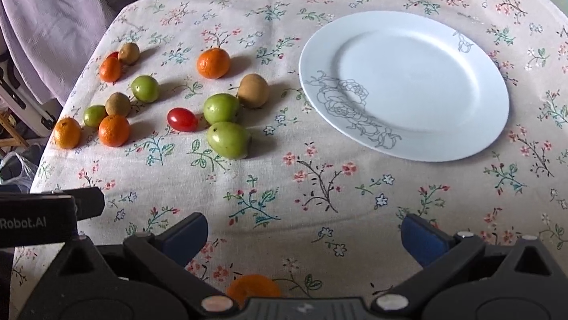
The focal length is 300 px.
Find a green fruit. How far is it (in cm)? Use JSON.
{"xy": [229, 139], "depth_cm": 21.6}
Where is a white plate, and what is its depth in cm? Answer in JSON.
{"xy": [402, 83], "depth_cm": 26.3}
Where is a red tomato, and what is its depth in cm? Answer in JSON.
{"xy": [182, 119], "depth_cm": 24.0}
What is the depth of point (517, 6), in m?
0.271
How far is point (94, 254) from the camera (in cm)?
6.5
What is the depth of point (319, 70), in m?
0.265
